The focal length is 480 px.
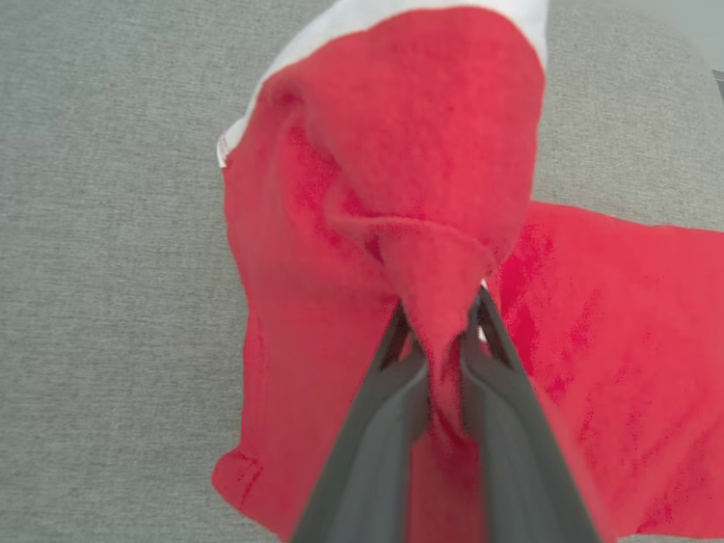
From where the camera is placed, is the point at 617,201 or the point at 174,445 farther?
the point at 617,201

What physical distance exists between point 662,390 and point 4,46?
14.95 inches

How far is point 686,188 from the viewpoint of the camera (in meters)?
0.298

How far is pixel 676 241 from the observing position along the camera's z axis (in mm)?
258

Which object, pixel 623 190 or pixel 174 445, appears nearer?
pixel 174 445

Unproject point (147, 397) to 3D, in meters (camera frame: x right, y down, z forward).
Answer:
(-0.095, 0.056, 0.225)

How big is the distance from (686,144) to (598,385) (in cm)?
21.1

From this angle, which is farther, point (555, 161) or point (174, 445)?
point (555, 161)

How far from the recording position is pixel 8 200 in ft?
0.779

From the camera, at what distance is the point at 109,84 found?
25.9 centimetres

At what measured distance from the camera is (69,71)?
25.8 centimetres

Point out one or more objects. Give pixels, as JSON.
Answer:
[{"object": "red garment", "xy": [408, 135]}]

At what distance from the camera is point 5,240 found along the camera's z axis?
0.233m

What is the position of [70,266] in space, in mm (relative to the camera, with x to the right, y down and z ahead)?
(-132, -2, 233)

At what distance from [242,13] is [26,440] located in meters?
0.242

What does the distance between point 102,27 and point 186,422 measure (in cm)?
21.3

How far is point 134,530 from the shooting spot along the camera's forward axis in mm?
216

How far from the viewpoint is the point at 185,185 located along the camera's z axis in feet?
0.815
